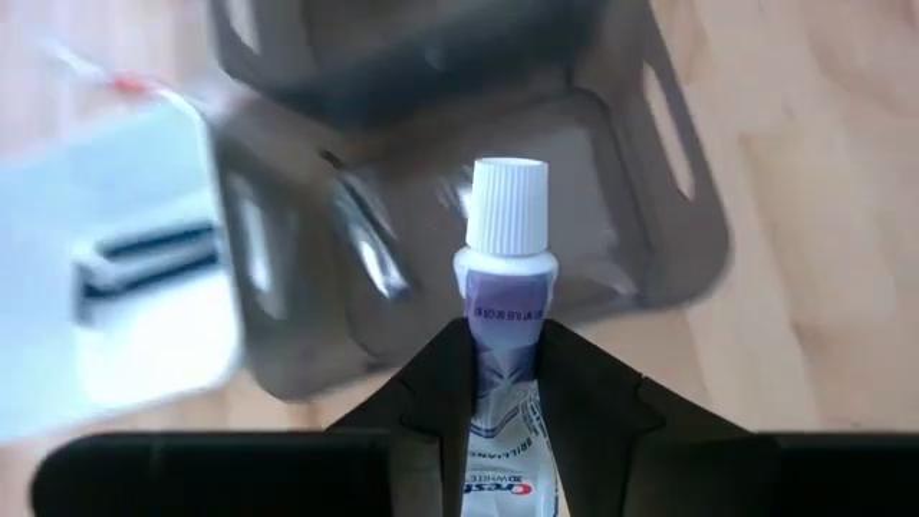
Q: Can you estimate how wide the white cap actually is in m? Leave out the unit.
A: 0.014
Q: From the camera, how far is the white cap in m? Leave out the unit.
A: 0.086
